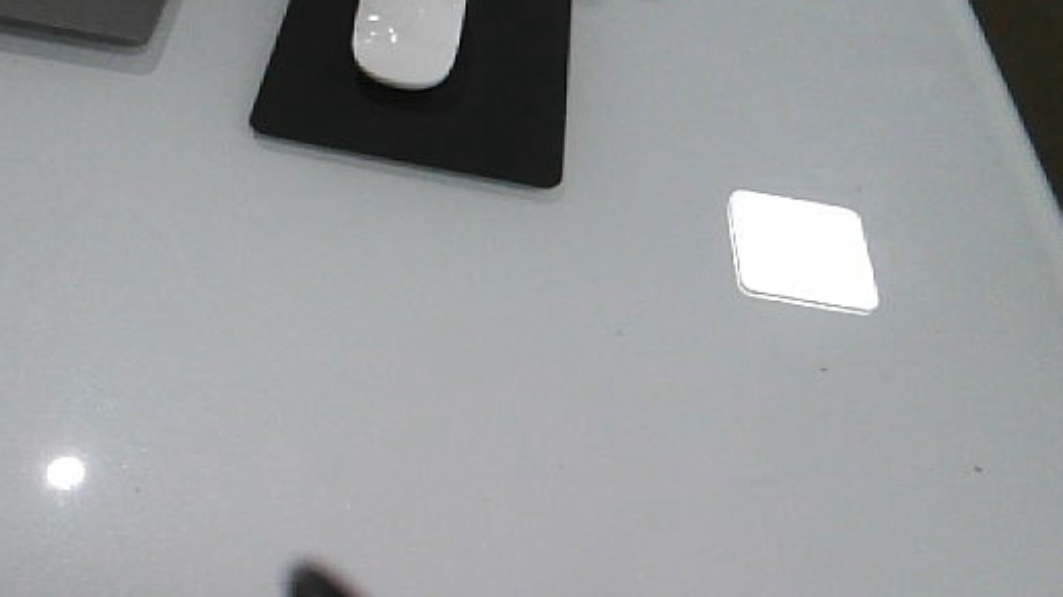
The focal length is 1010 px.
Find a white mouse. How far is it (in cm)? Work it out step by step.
Pixel: (408, 9)
Edge pixels: (354, 19), (460, 36)
Size in the image = sqrt((460 - 354)**2 + (36 - 19)**2) = 107 px
Real size ~ 5.8 cm
Depth = focal length * real size / size in the image = 1010 * 5.8 / 107 = 54.7 cm
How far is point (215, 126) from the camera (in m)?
0.519
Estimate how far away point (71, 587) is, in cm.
36.5
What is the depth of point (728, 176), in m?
0.554
